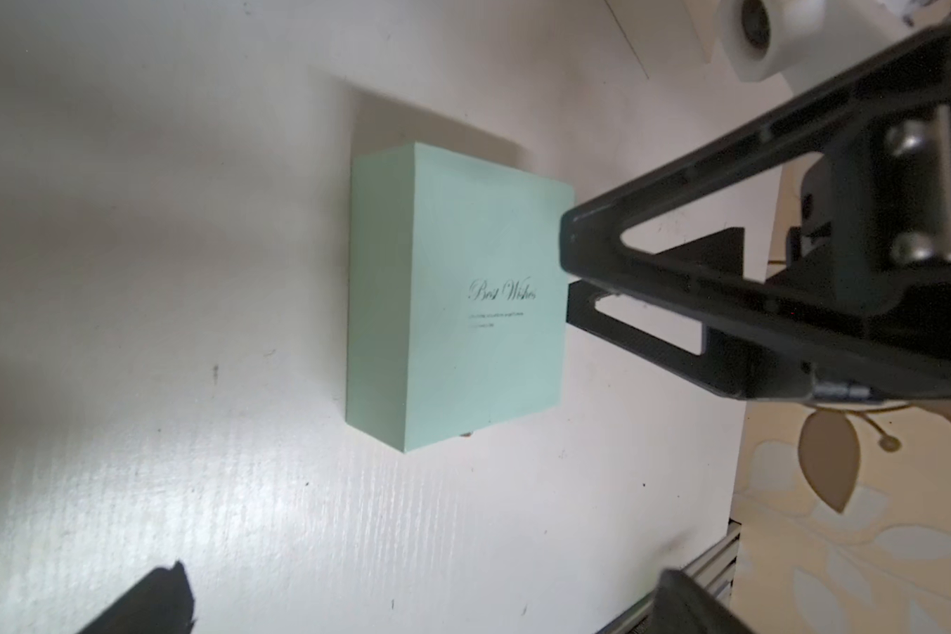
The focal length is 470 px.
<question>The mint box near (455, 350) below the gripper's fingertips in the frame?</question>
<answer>no</answer>
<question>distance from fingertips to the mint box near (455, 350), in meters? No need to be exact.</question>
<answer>about 0.09 meters</answer>
